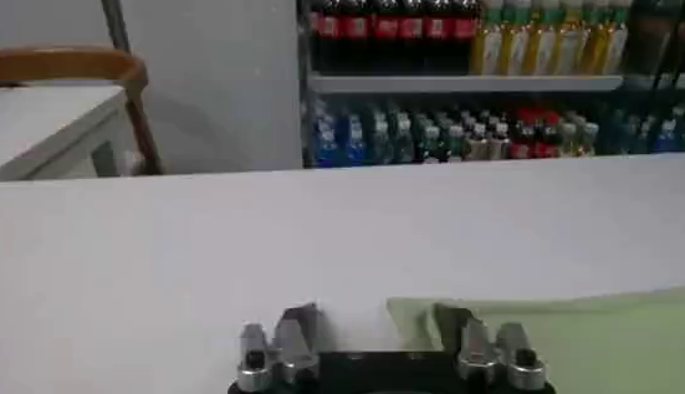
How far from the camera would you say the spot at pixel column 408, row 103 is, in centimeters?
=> 135.0 centimeters.
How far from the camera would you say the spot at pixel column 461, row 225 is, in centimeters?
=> 31.0 centimeters.
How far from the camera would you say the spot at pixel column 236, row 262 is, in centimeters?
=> 27.0 centimeters.
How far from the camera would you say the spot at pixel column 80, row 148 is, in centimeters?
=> 59.1 centimeters.
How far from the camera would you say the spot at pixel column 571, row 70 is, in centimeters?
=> 114.5 centimeters.
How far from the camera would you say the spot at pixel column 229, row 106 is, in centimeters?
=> 166.2 centimeters.
